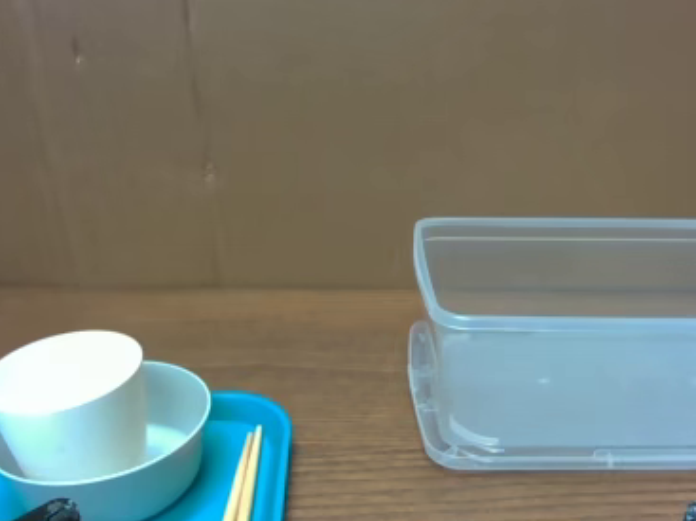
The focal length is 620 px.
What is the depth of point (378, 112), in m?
0.565
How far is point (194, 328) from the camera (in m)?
0.559
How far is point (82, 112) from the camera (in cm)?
56.2
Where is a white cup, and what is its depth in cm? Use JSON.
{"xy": [61, 389], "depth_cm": 31.3}
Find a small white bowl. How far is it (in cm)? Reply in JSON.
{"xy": [120, 499], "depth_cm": 32.0}
